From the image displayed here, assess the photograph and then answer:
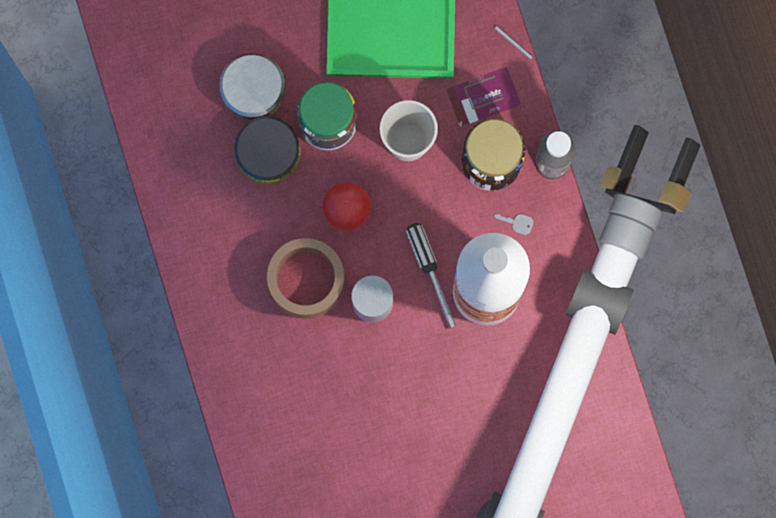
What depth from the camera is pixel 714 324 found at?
4450 millimetres

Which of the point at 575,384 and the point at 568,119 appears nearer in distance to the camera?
the point at 575,384

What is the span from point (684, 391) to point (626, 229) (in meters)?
1.04

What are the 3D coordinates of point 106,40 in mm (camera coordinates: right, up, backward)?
(-372, 289, -3625)

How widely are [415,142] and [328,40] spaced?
17.7 centimetres

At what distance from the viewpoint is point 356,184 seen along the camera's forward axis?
11.690 ft

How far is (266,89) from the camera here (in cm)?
358.1

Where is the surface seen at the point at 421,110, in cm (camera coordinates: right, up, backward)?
(4.3, 19.1, -353.3)

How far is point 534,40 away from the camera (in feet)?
14.81

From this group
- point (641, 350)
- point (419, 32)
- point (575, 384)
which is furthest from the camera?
point (641, 350)

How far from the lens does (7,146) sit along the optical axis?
368.2cm

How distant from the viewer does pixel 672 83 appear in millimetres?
4503

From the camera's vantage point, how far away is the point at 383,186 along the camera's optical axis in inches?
141.68

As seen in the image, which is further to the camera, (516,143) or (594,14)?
(594,14)

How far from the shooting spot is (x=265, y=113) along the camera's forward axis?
3.58m

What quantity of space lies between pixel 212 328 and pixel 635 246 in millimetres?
564

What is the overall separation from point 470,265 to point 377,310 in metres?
0.23

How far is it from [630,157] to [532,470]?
0.45m

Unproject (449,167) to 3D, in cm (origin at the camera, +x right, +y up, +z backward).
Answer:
(8.0, 11.9, -360.2)

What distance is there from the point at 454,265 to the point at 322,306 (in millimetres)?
188

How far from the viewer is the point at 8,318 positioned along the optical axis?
10.091 feet

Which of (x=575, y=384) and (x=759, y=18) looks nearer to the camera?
(x=575, y=384)

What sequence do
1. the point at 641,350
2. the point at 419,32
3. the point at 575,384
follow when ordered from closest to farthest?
the point at 575,384
the point at 419,32
the point at 641,350
